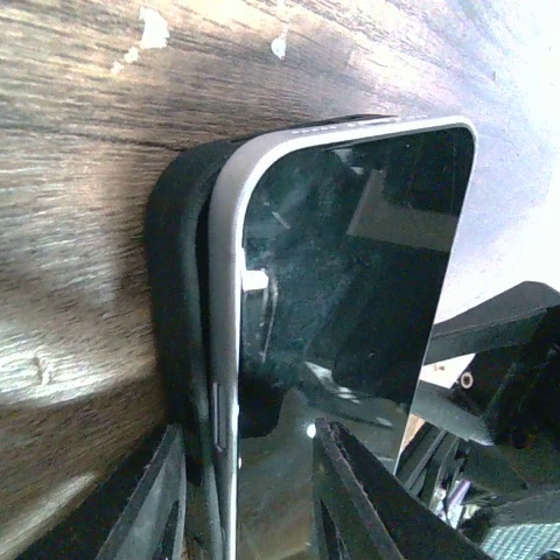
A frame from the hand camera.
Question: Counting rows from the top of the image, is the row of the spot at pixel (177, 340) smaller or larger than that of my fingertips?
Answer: smaller

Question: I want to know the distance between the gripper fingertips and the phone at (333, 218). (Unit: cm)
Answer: 5.0 cm

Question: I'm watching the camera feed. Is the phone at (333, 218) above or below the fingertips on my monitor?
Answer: above

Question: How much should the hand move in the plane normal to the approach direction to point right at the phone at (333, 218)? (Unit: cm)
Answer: 1.6 cm right and 4.6 cm up

